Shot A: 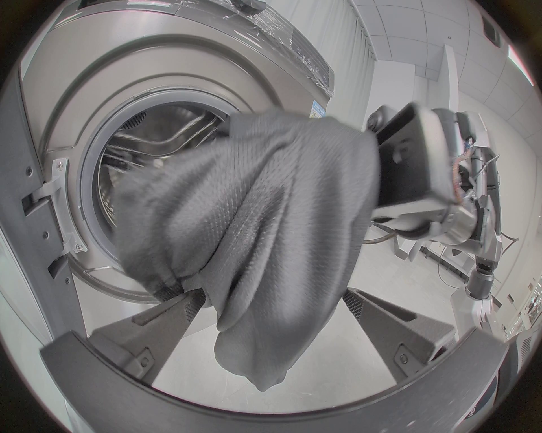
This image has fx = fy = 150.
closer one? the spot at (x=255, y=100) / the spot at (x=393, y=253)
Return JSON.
{"value": "spot at (x=255, y=100)"}

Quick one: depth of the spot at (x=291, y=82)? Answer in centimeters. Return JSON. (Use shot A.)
{"value_cm": 21.2}

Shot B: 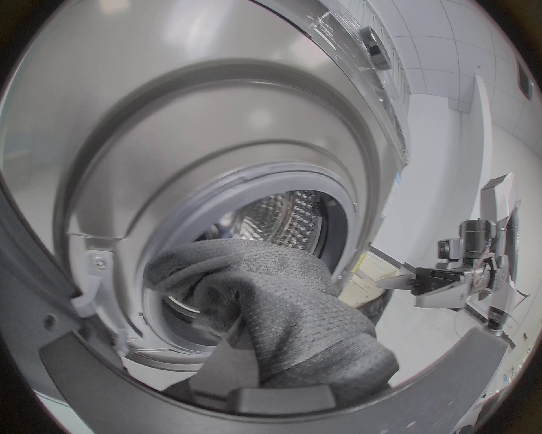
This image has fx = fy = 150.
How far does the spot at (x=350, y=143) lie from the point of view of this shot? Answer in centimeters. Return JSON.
{"value_cm": 14.6}

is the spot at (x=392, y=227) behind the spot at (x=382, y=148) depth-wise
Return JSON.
{"value": true}

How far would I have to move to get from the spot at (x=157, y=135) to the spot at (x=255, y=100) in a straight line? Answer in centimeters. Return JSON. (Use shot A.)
{"value_cm": 31.6}

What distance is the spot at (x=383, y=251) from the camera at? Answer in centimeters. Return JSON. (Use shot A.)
{"value_cm": 130.8}

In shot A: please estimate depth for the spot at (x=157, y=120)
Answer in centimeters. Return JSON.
{"value_cm": 29.9}

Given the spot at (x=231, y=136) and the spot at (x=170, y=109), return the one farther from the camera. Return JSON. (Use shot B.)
{"value": "spot at (x=231, y=136)"}

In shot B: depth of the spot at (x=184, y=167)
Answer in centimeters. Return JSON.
{"value_cm": 7.9}

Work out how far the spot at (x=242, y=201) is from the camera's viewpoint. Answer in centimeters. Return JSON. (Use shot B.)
{"value_cm": 10.2}

